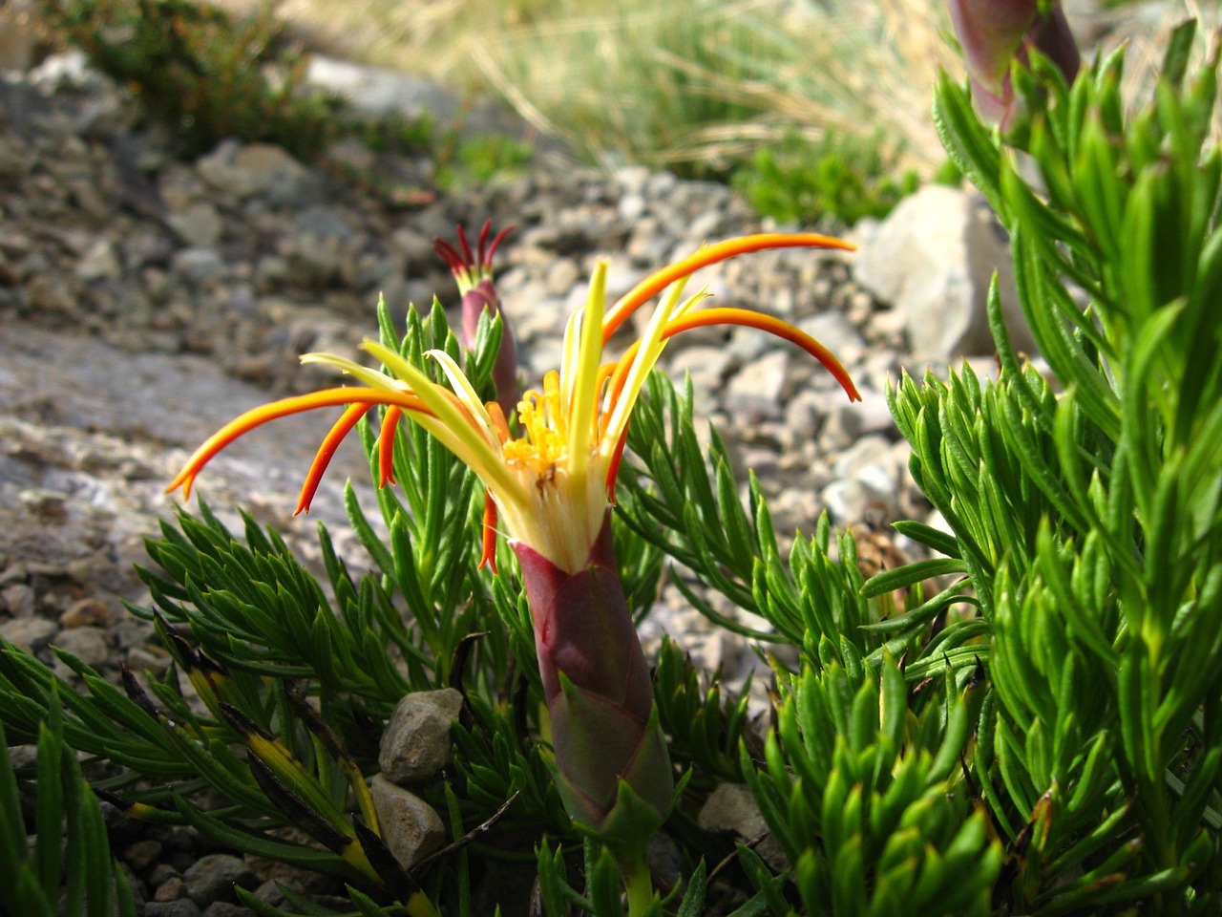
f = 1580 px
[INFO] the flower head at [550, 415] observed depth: 16 cm.
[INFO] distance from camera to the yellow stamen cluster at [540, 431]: 15 cm.
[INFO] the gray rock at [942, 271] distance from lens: 41 cm.
